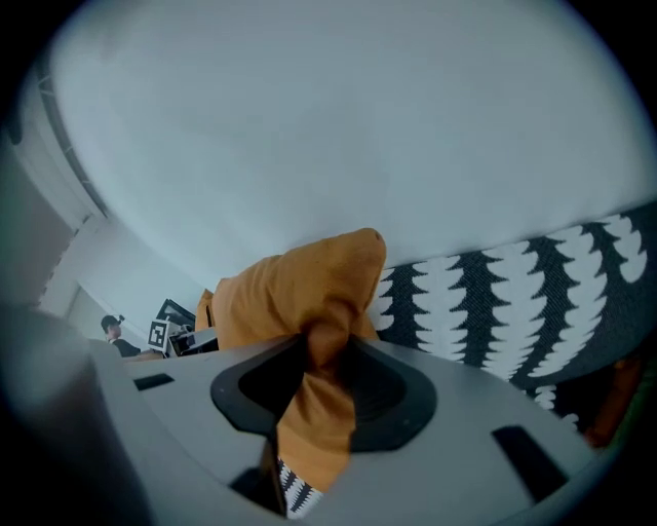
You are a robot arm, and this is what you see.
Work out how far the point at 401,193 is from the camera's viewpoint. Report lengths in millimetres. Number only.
114
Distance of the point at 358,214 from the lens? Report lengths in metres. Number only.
0.143
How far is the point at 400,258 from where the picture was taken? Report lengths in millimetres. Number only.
167
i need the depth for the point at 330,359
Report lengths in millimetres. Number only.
91
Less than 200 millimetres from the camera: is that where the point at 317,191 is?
Yes
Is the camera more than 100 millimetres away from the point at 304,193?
Yes
